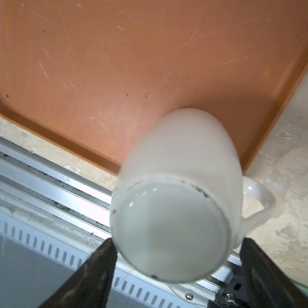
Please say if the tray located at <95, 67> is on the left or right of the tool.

left

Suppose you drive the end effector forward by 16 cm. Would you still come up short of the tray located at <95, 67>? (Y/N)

N

